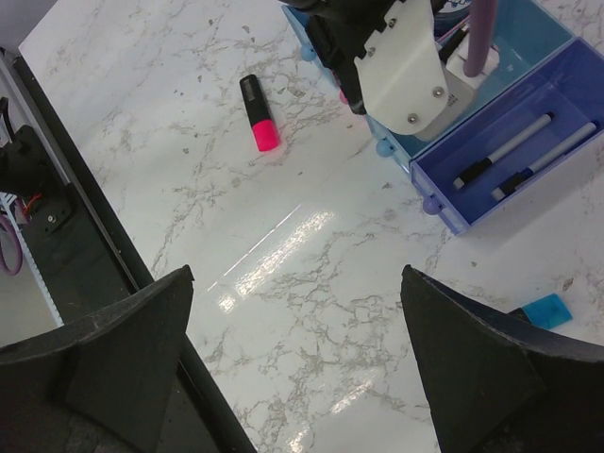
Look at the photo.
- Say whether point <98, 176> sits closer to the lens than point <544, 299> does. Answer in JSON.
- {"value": false}
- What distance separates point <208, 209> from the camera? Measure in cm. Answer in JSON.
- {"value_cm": 47.3}
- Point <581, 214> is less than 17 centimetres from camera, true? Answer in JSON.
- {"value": false}
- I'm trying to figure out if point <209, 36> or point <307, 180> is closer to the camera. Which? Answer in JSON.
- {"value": "point <307, 180>"}
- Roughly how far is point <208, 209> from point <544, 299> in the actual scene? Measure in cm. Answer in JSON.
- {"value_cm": 37.9}
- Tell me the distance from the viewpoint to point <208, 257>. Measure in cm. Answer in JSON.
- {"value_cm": 46.3}
